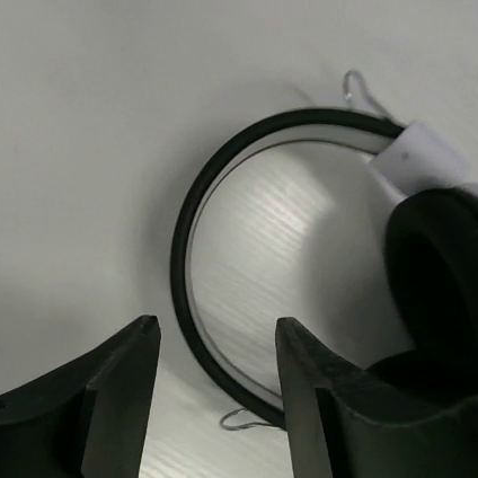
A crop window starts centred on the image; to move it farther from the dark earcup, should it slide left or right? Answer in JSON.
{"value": "left"}
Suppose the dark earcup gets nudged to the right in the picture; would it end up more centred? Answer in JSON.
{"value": "no"}
